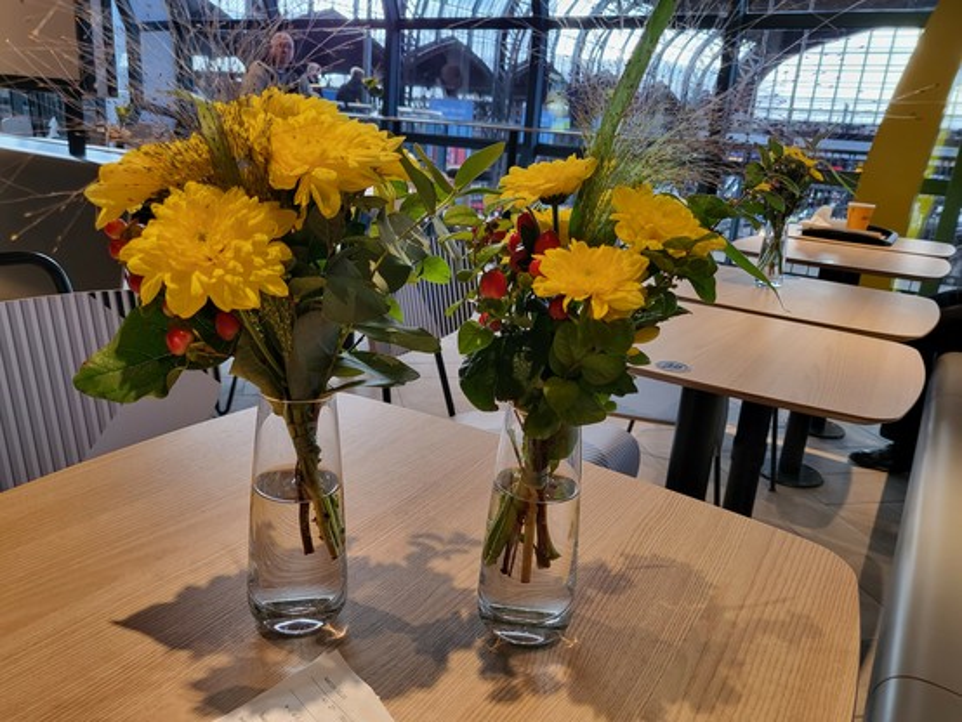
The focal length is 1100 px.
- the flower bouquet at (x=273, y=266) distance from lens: 27.9 inches
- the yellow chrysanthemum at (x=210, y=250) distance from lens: 27.2 inches
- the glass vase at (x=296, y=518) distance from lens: 32.5 inches
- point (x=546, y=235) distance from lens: 31.2 inches
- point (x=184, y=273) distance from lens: 27.2 inches
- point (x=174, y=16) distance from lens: 29.5 inches
